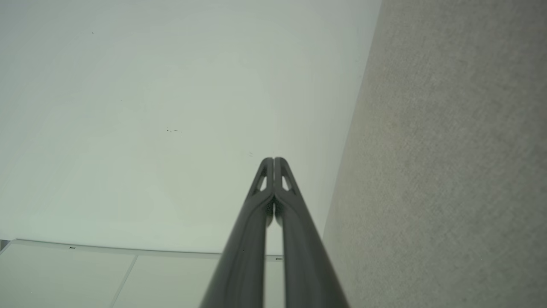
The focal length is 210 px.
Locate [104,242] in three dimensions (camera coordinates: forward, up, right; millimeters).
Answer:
(800, -367, -678)

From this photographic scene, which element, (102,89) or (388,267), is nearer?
(388,267)

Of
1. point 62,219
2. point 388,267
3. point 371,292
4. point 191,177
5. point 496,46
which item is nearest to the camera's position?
point 496,46

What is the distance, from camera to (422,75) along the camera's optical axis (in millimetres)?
184

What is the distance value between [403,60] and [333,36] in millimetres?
330

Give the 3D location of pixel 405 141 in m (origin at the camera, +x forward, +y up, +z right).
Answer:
(0.207, 0.010, 0.133)

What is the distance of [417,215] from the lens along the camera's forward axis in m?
0.191

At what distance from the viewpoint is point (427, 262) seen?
0.179 m

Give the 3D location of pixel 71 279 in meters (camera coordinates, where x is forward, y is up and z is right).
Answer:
(0.677, -0.451, -0.710)

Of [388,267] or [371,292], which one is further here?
[371,292]

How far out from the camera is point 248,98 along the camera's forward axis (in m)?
0.549

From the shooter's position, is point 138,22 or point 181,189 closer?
point 138,22

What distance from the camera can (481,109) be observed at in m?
0.131

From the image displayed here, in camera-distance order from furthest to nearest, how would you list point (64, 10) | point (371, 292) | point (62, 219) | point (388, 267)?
1. point (62, 219)
2. point (64, 10)
3. point (371, 292)
4. point (388, 267)

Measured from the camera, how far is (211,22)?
0.476 metres

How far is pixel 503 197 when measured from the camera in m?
0.118

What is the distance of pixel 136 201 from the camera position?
2.318ft

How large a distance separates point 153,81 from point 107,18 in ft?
0.527

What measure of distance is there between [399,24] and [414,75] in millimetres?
67

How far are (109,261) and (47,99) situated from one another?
1.967ft

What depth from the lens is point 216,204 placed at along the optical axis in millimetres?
724

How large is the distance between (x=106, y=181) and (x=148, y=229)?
240 mm

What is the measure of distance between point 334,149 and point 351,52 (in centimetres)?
25.8
